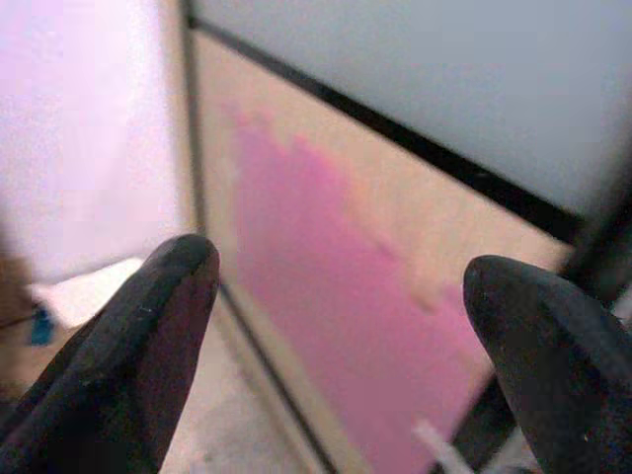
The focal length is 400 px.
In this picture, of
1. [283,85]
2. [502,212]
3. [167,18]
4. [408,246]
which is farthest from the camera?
[167,18]

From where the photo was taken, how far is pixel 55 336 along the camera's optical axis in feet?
2.566

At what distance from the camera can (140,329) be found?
63 millimetres

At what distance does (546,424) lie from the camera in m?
0.072

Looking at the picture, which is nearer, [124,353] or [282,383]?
[124,353]

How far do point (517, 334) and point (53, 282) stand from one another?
0.983m

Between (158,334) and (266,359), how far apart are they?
74.0cm

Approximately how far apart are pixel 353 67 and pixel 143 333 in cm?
35.1

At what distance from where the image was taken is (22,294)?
80.8cm

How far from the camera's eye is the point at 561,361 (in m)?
0.068

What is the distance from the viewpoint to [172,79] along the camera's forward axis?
76.6 cm

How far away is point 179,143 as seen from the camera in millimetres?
829

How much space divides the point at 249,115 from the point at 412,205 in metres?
0.327

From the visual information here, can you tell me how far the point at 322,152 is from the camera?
427 mm

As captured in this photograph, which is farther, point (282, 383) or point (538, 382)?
point (282, 383)

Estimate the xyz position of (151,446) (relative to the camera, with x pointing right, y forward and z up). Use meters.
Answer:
(-0.028, 0.068, -0.036)

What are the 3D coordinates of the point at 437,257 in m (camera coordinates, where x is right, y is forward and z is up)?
(0.093, 0.316, -0.017)

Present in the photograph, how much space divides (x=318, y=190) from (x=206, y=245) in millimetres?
354

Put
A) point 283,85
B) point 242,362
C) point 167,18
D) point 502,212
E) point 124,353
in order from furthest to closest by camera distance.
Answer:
point 242,362
point 167,18
point 283,85
point 502,212
point 124,353

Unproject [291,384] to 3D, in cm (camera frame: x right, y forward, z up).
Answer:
(-4.8, 69.9, -25.9)

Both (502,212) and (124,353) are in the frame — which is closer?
(124,353)

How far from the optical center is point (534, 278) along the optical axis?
3.06 inches

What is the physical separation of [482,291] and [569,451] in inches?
1.43
